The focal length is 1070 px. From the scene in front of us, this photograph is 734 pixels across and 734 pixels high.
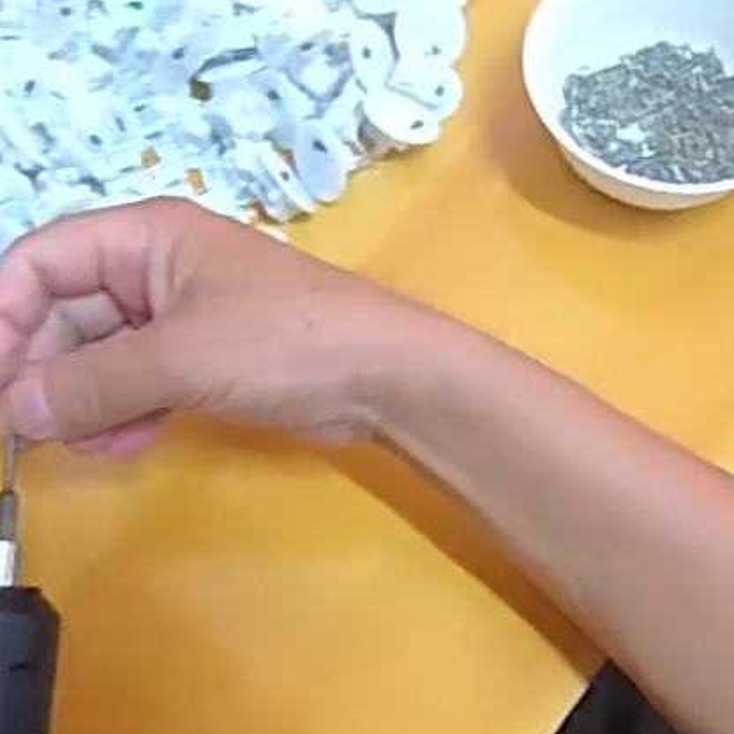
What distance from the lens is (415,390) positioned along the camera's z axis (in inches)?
12.56

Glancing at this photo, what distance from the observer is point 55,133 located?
0.447 m

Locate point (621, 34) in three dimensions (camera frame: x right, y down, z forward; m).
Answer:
(0.109, -0.143, 0.461)

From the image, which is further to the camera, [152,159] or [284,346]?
[152,159]

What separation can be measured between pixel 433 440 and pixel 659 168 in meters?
0.186

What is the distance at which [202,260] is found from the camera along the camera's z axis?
32.9 centimetres

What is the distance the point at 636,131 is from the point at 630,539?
0.205 metres

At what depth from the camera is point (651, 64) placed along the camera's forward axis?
0.463 metres

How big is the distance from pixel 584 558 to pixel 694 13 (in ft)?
0.832

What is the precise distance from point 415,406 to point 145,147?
0.638 feet

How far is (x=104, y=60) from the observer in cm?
46.8

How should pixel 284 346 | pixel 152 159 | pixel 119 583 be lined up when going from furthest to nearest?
pixel 152 159 > pixel 119 583 > pixel 284 346

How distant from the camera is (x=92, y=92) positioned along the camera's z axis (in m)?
0.449

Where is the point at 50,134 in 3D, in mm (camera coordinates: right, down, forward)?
(-131, -96, 447)

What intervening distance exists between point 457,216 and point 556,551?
0.612 ft

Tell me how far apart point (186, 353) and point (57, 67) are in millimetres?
211

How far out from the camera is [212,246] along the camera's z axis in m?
0.331

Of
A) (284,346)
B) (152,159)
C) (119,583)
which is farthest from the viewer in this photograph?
(152,159)

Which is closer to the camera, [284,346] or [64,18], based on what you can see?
[284,346]

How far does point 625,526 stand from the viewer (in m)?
0.317

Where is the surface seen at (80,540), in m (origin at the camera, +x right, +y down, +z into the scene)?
(-0.106, 0.065, 0.400)

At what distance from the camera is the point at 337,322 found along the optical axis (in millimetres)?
312
